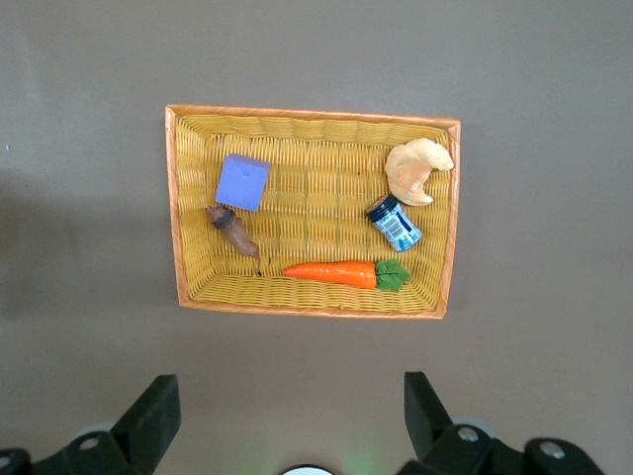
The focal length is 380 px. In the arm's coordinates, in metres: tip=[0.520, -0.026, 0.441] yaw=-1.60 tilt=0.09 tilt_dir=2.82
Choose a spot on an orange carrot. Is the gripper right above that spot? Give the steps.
Orange carrot: at (352, 272)
Where the gripper would land: (316, 220)
Gap right in the image ≈ 0.054 m
Gap up in the image ≈ -0.076 m
Image right, in the arm's axes = (cos(yaw), sin(yaw)) = (cos(-1.60), sin(-1.60)) = (-0.029, -1.000)
Image up, in the arm's axes = (-sin(yaw), cos(yaw)) = (1.000, -0.029)
Move = gap right × image right + gap up × image up = 0.054 × (-0.029, -1.000) + (-0.076) × (1.000, -0.029) = (-0.078, -0.052) m
New position = tip + move = (0.520, -0.026) + (-0.078, -0.052) = (0.442, -0.078) m
Distance to move = √((-0.078)² + (-0.052)²) = 0.094 m
Lined up (within 0.02 m)? 0.094 ≥ 0.02, so no
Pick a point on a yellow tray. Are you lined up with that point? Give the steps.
Yellow tray: at (326, 155)
Where the gripper would land: (316, 220)
Gap right in the image ≈ 0.017 m
Gap up in the image ≈ 0.098 m
Image right, in the arm's axes = (cos(yaw), sin(yaw)) = (cos(-1.60), sin(-1.60)) = (-0.029, -1.000)
Image up, in the arm's axes = (-sin(yaw), cos(yaw)) = (1.000, -0.029)
Move = gap right × image right + gap up × image up = 0.017 × (-0.029, -1.000) + 0.098 × (1.000, -0.029) = (0.098, -0.020) m
New position = tip + move = (0.520, -0.026) + (0.098, -0.020) = (0.618, -0.046) m
Distance to move = √(0.098² + (-0.020)²) = 0.100 m
Lined up (within 0.02 m)? 0.100 ≥ 0.02, so no
